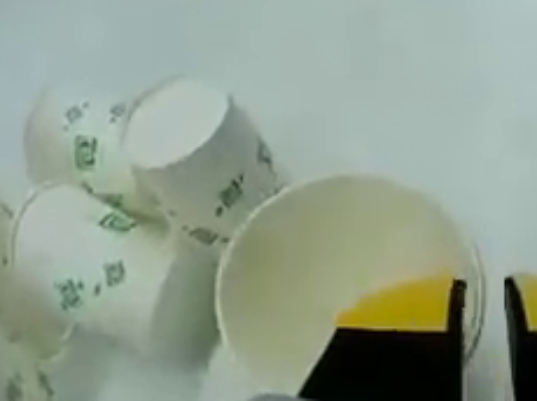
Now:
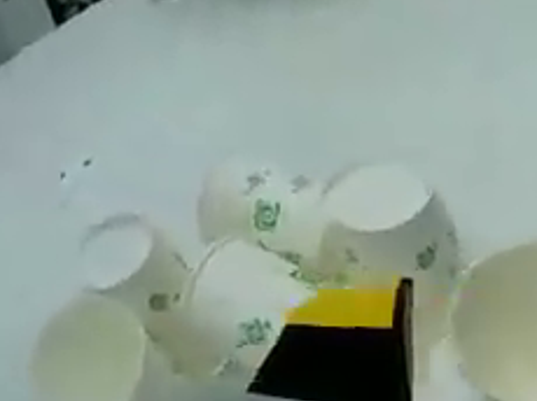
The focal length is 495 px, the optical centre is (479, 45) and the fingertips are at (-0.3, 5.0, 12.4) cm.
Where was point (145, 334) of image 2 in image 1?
out of view
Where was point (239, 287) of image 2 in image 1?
[56, 241]
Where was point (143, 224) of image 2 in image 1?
out of view
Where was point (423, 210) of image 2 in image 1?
[218, 131]
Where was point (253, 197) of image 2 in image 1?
[72, 133]
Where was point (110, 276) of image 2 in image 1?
out of view
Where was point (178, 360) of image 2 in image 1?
[16, 328]
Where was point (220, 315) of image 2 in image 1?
[40, 275]
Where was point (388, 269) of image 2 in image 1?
[194, 207]
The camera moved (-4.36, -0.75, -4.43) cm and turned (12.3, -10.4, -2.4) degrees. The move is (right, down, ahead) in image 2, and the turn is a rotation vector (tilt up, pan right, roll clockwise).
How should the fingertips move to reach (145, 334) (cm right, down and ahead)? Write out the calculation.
In image 1: out of view, so can't triangulate
Estimated depth ≈ 14.5 cm
Right of the camera ≈ -14.0 cm
Down from the camera ≈ 12.1 cm
Offset = (right, down, depth) − fingertips = (-14.0, 12.1, 14.5) − (-0.3, 5.0, 12.4) = (-13.7, 7.1, 2.1) cm
Is that point where the fingertips would close? no
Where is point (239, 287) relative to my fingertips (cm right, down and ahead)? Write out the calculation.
In image 1: (56, 241)
Lens distortion: too large to triangulate
Estimated depth ≈ 19.0 cm
Right of the camera ≈ -11.1 cm
Down from the camera ≈ 11.3 cm
Offset = (right, down, depth) − fingertips = (-11.1, 11.3, 19.0) − (-0.3, 5.0, 12.4) = (-10.8, 6.3, 6.6) cm
Is that point where the fingertips would close? no
